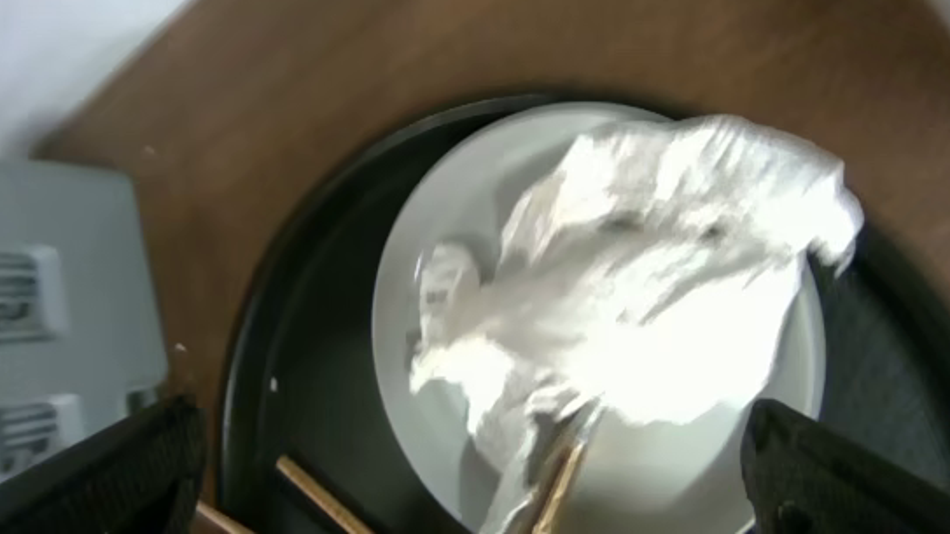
The Euclidean distance from the gripper fingertips to the plate at 660,484 is 7 in.
The separation between the fingertips and the round black tray at 914,403 measures 7 in.
